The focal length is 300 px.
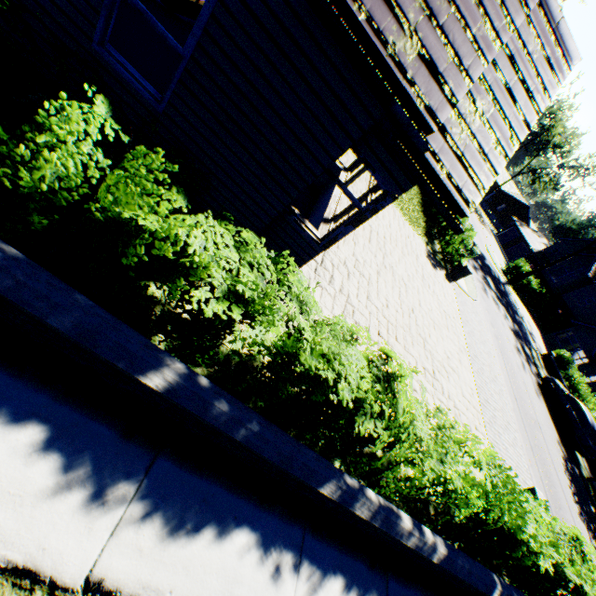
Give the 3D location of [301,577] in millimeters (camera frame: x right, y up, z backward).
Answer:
(39, -3353, -3570)

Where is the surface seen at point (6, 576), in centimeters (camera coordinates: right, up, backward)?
(-209, -200, -214)

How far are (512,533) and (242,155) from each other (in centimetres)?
696

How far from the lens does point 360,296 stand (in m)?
7.97

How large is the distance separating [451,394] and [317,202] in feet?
23.3

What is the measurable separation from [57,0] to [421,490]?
8.12 meters

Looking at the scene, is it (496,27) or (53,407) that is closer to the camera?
(53,407)

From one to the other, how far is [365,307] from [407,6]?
19.2 feet

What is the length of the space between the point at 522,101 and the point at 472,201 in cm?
173

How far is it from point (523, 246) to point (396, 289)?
51478 mm

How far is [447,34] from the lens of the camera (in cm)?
327

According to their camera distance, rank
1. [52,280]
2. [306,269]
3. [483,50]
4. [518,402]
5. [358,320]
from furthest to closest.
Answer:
[518,402] > [358,320] > [306,269] > [483,50] > [52,280]

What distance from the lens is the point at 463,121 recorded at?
388 cm

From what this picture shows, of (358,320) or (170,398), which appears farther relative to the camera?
(358,320)

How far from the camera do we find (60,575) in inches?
91.1

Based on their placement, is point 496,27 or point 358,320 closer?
point 496,27

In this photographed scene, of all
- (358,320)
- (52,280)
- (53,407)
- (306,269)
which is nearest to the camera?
(52,280)

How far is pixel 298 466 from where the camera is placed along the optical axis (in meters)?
3.37

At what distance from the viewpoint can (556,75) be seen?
449 centimetres

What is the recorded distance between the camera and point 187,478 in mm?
3205

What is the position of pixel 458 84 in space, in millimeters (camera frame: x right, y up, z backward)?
(1824, 2426, -3383)

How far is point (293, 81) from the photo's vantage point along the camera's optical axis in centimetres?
353

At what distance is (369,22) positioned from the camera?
2.91 m
